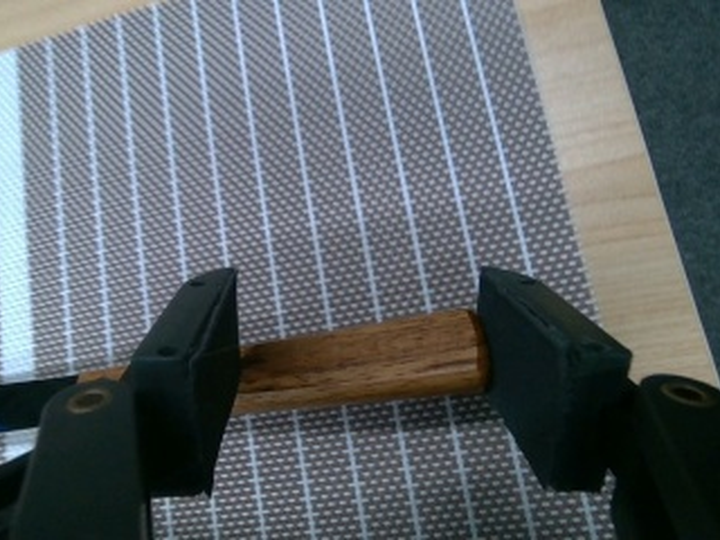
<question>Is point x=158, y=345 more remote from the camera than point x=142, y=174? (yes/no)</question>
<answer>No</answer>
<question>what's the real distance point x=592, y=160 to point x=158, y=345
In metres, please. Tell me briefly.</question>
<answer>Around 0.111 m, point to point.</answer>
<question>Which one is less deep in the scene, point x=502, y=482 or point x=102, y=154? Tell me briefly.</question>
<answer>Point x=502, y=482, by the look of it.</answer>
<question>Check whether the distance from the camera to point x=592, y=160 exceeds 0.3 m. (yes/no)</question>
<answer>No</answer>
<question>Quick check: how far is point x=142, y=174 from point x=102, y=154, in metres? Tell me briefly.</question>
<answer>Approximately 0.016 m.</answer>
